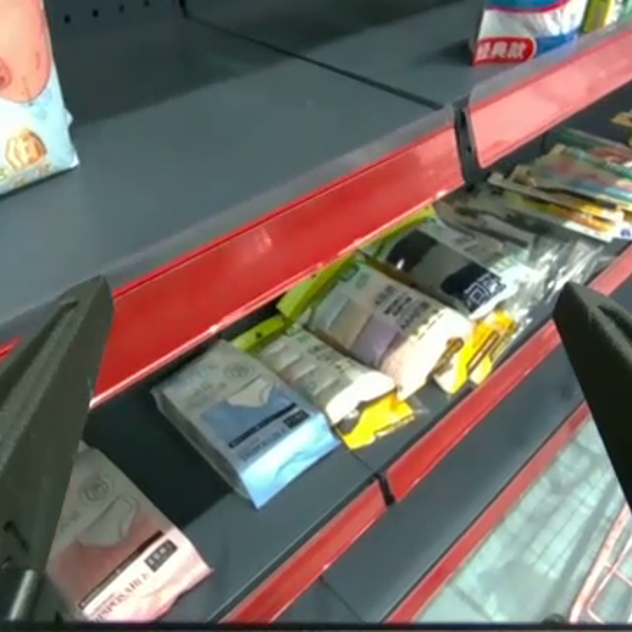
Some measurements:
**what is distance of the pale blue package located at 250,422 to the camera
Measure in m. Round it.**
0.66 m

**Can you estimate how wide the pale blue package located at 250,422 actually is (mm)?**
126 mm

